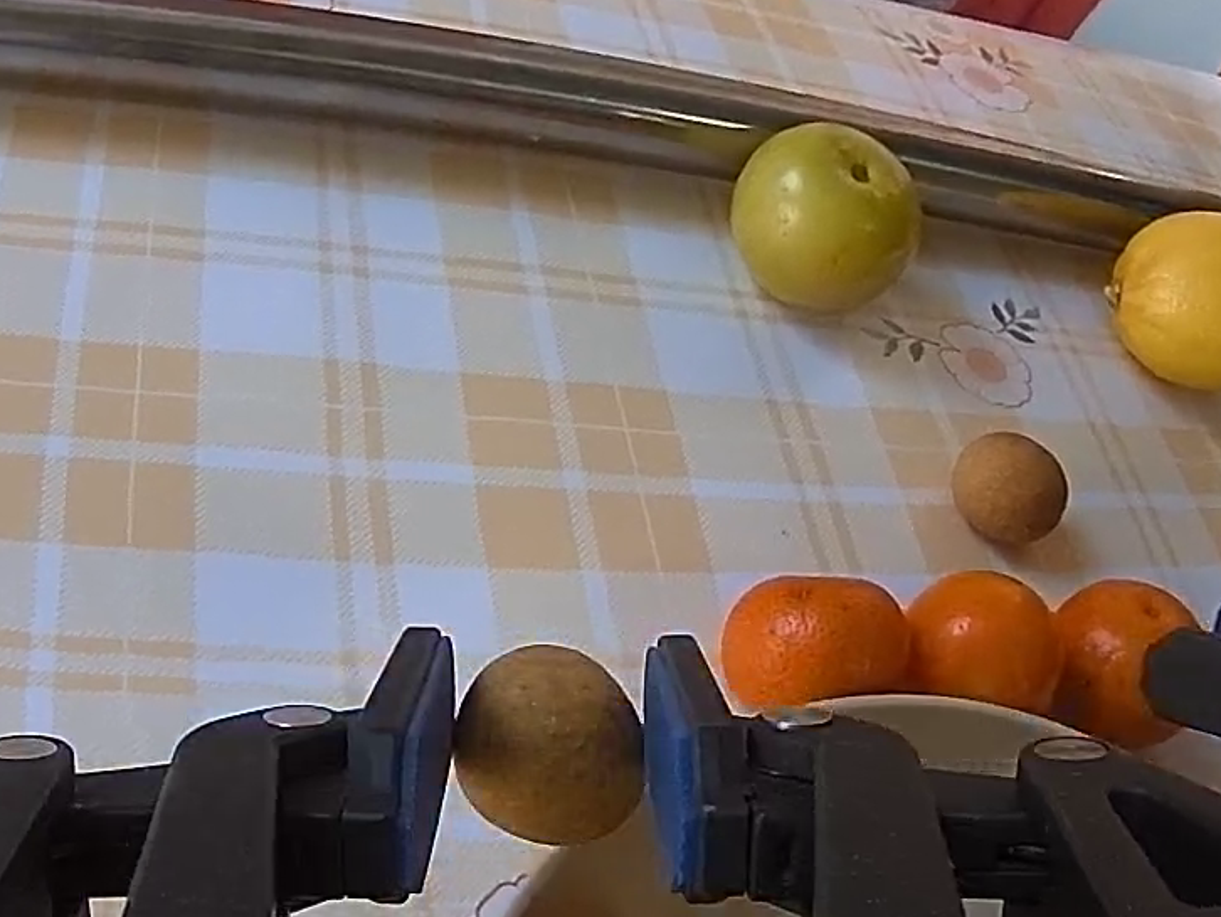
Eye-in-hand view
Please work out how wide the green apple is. approx. 1.8 inches
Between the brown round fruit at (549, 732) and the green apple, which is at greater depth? the green apple
